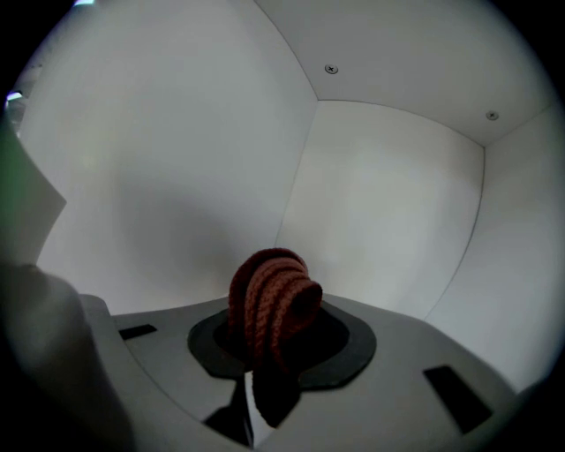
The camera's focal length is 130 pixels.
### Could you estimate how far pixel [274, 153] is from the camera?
13.0 cm.

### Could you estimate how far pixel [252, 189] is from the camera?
12.8 cm.

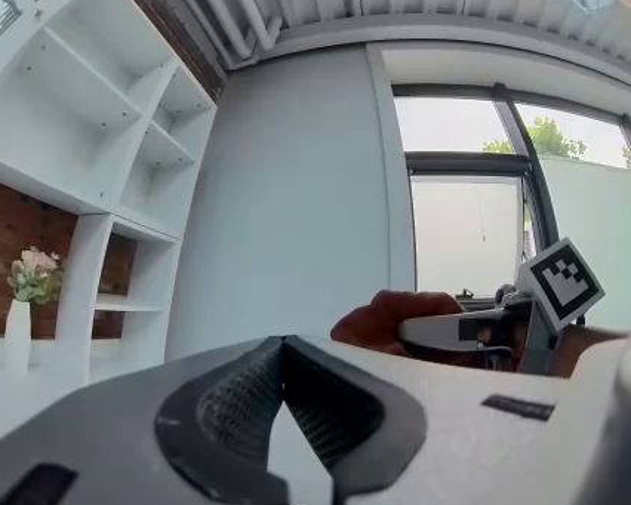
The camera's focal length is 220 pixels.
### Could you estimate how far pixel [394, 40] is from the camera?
114.7 cm.

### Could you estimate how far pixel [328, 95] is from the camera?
114.3 cm.

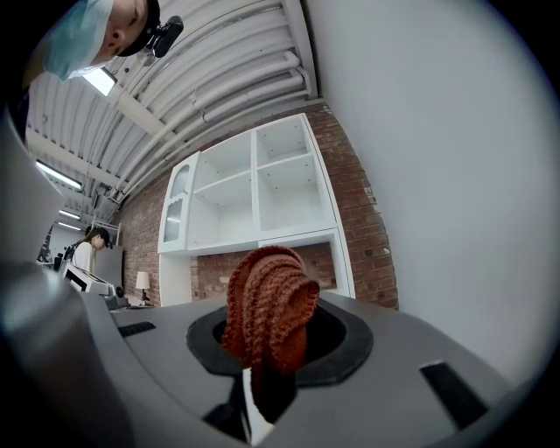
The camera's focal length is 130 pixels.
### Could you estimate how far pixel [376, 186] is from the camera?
65.2 cm.

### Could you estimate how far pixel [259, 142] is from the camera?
69.1 cm.

